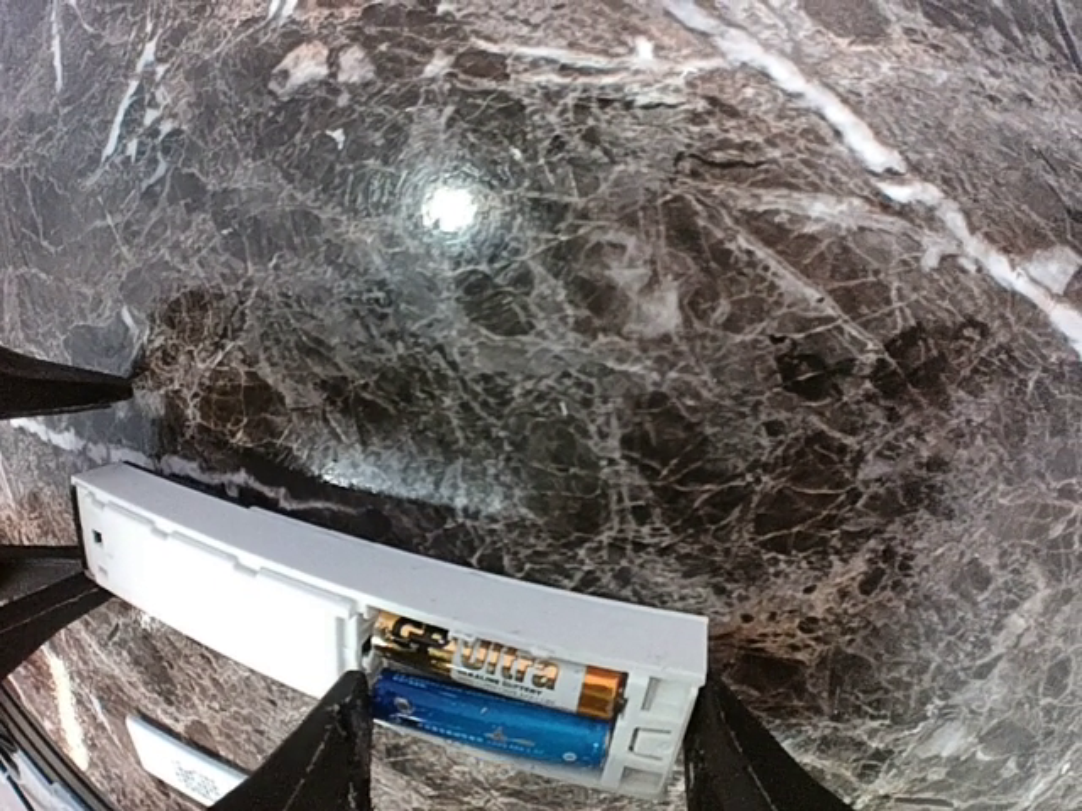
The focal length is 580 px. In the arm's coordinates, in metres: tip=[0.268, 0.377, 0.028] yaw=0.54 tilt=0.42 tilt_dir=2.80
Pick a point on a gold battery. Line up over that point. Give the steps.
Gold battery: at (499, 663)
Going straight down, the gripper lands at: (527, 700)
Offset right in the image: about -0.004 m
Offset up in the image: about 0.011 m
Image right, in the arm's axes = (cos(yaw), sin(yaw)) = (cos(0.54), sin(0.54)) = (0.858, 0.514)
Image up, in the arm's axes = (-sin(yaw), cos(yaw)) = (-0.514, 0.858)
Move = offset right * image right + offset up * image up = -0.004 * (0.858, 0.514) + 0.011 * (-0.514, 0.858) = (-0.009, 0.007) m
New position = tip + move = (0.268, 0.377) + (-0.009, 0.007) = (0.259, 0.384) m
Distance to move = sqrt((-0.009)^2 + 0.007^2) = 0.011 m
Lined up already (within 0.02 m)? 0.011 < 0.02, so yes
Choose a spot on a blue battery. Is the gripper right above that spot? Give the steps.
Blue battery: at (491, 718)
Going straight down, the gripper lands at: (527, 700)
Offset right in the image: about -0.004 m
Offset up in the image: about 0.001 m
Image right, in the arm's axes = (cos(yaw), sin(yaw)) = (cos(0.54), sin(0.54)) = (0.858, 0.514)
Image up, in the arm's axes = (-sin(yaw), cos(yaw)) = (-0.514, 0.858)
Move = offset right * image right + offset up * image up = -0.004 * (0.858, 0.514) + 0.001 * (-0.514, 0.858) = (-0.004, -0.001) m
New position = tip + move = (0.268, 0.377) + (-0.004, -0.001) = (0.264, 0.376) m
Distance to move = sqrt((-0.004)^2 + (-0.001)^2) = 0.004 m
Lined up (within 0.02 m)? 0.004 < 0.02, so yes
